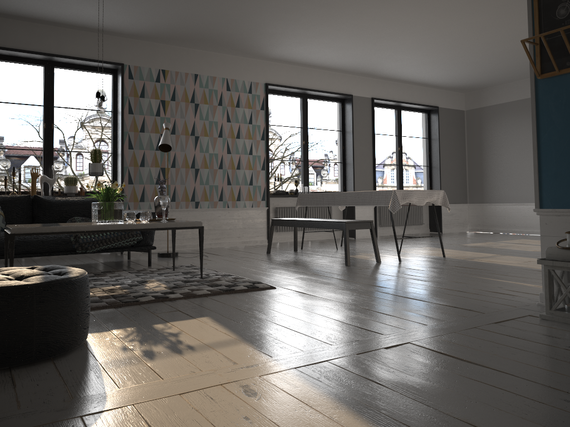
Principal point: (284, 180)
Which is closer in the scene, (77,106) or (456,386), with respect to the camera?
(456,386)

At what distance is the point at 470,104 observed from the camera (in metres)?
10.6

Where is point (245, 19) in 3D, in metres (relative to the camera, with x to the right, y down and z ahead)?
(-0.50, -2.04, 6.25)

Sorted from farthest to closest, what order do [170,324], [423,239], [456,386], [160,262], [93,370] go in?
[423,239] → [160,262] → [170,324] → [93,370] → [456,386]

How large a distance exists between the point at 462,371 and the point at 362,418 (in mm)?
608

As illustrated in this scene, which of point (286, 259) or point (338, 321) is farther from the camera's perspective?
point (286, 259)

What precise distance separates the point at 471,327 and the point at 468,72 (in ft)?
24.2

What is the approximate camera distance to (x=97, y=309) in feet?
10.1

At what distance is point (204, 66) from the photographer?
749cm

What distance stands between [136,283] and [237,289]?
93 centimetres

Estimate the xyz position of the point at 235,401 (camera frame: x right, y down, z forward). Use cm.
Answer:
(-16, 73, 162)

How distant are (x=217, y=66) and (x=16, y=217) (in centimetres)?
374

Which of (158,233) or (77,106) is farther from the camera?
(77,106)

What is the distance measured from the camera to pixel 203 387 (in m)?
1.75

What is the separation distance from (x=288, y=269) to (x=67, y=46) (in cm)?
425

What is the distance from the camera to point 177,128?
7.22 m

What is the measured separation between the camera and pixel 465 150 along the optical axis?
10.7 metres

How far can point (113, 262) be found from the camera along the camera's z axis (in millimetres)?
5646

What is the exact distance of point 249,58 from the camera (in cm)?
791

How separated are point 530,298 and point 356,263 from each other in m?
2.22

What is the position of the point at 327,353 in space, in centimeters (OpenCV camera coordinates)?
(18, 75, 212)

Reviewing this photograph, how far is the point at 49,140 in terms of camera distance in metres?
6.49

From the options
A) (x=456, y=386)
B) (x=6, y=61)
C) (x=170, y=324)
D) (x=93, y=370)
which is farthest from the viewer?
(x=6, y=61)
